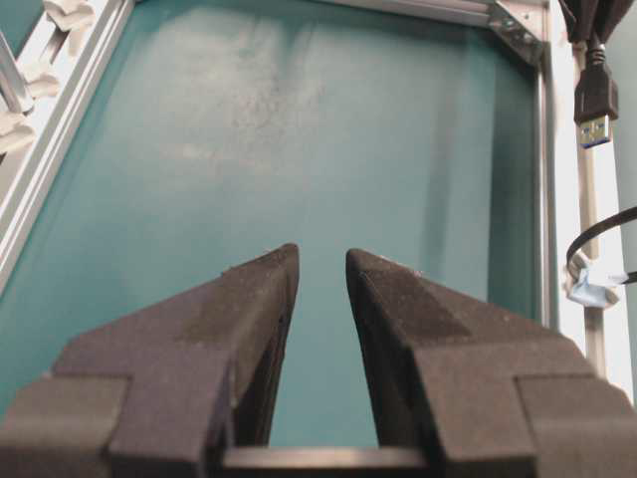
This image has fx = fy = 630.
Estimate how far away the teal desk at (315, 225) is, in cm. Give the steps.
Real size ~ 24.4 cm
Endpoints: (50, 195), (532, 250)
Apparent size = sqrt((532 - 50)**2 + (250 - 195)**2) = 485 px
Depth = focal length * real size / apparent size = 630 * 24.4 / 485 = 31.7 cm
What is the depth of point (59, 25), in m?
0.329
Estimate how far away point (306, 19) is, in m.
0.389
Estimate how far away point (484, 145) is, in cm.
34.9
